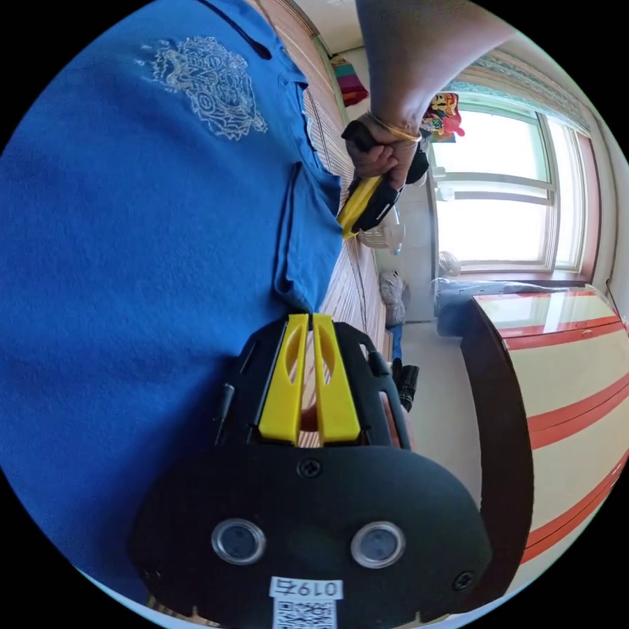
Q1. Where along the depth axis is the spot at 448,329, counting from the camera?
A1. Measured from the camera, the spot at 448,329 is 1845 mm away.

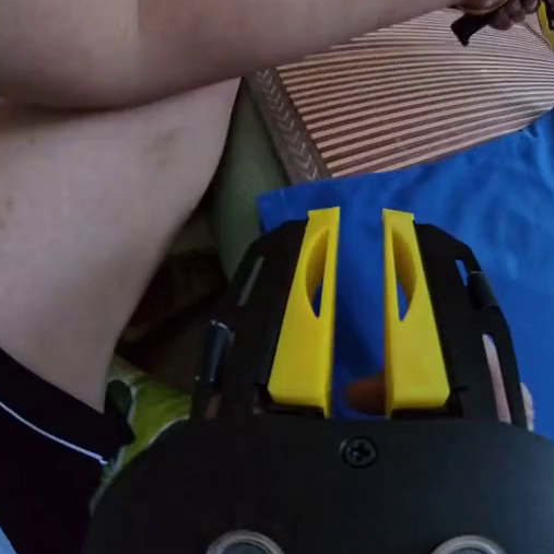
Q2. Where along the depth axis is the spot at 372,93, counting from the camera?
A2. Measured from the camera, the spot at 372,93 is 418 mm away.

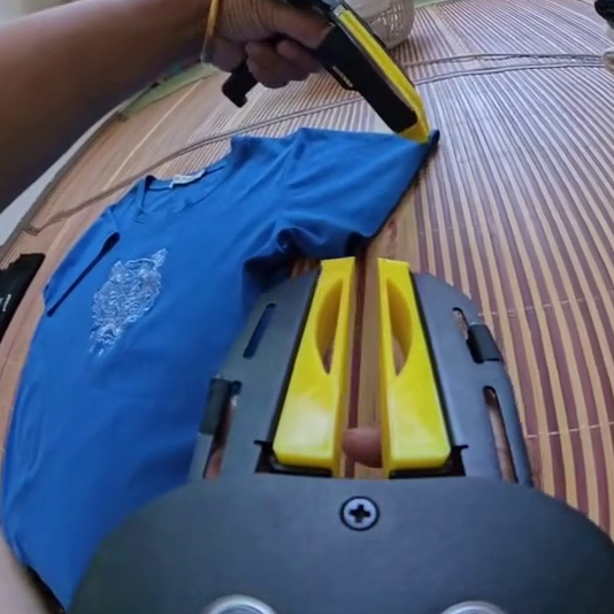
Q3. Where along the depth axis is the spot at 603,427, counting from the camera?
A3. Measured from the camera, the spot at 603,427 is 155 mm away.

